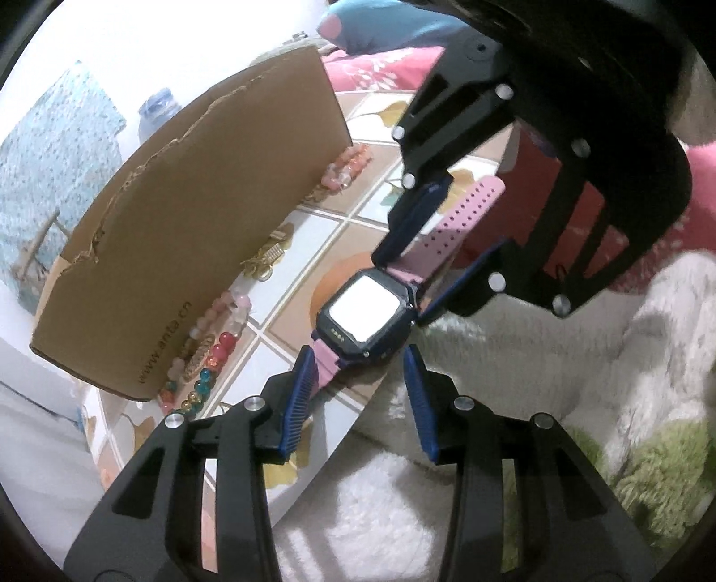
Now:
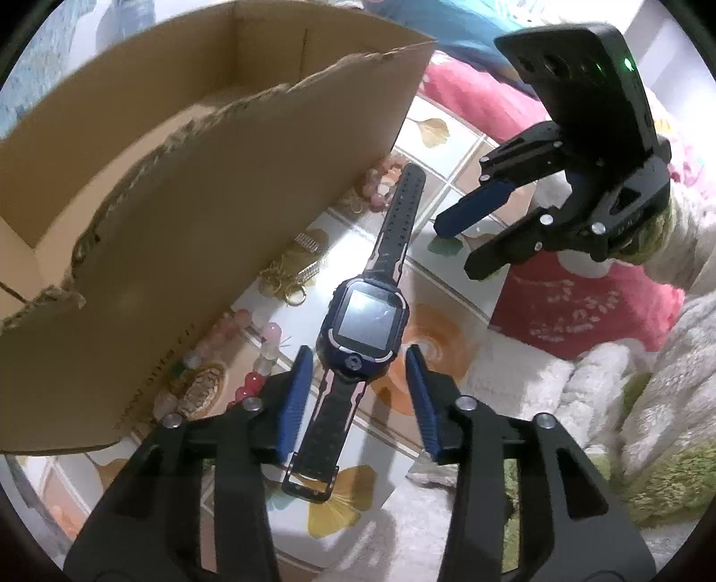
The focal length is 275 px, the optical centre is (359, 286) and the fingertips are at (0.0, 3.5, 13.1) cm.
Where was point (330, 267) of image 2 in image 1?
[293, 246]
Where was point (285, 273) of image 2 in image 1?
[259, 260]
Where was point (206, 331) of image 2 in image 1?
[204, 311]
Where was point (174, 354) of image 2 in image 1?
[179, 325]
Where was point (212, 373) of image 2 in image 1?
[208, 341]
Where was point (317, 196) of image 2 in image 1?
[279, 200]
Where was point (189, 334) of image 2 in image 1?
[186, 308]
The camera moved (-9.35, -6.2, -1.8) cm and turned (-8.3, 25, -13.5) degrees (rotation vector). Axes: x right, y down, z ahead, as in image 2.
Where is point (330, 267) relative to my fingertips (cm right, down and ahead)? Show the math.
Match in image 1: (293, 246)
Lens distortion: small
Without the rotation = (293, 246) rotated by (8.3, -25, 13.5) degrees = (156, 154)
Parallax in x = 156 - 330 = -174 px
Pixels from centre = 156 - 359 = -203 px
Depth = (focal length * move right - pixels from centre * move ahead) / parallax = (275 * (-9.35) - (-203) * (-1.8)) / (-174) = (-2571.25 - 365.4) / (-174) = -2936.65 / (-174) = 16.9 cm
Right of the camera = (x - centre x) * depth / focal length = (330 - 359) * 16.9 / 275 = -1.8 cm
Down from the camera = (y - centre y) * depth / focal length = (267 - 286) * 16.9 / 275 = -1.2 cm
From the fingertips = (right, down, depth) - fingertips = (-1.8, -1.2, 16.9) - (0.0, 3.5, 13.1) = (-1.8, -4.7, 3.8) cm
Is that point where the fingertips would close? no
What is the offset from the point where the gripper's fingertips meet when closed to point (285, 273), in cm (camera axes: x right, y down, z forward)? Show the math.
Match in image 1: (259, 260)
Lens distortion: small
Without the rotation = (259, 260) rotated by (8.3, -25, 13.5) degrees = (97, 154)
Parallax in x = 97 - 285 = -188 px
Pixels from centre = 97 - 359 = -262 px
Depth = (focal length * move right - pixels from centre * move ahead) / parallax = (275 * (-9.35) - (-262) * (-1.8)) / (-188) = (-2571.25 - 471.6) / (-188) = -3042.85 / (-188) = 16.2 cm
Right of the camera = (x - centre x) * depth / focal length = (285 - 359) * 16.2 / 275 = -4.4 cm
Down from the camera = (y - centre y) * depth / focal length = (273 - 286) * 16.2 / 275 = -0.8 cm
From the fingertips = (right, down, depth) - fingertips = (-4.4, -0.8, 16.2) - (0.0, 3.5, 13.1) = (-4.4, -4.3, 3.1) cm
Is that point where the fingertips would close? no
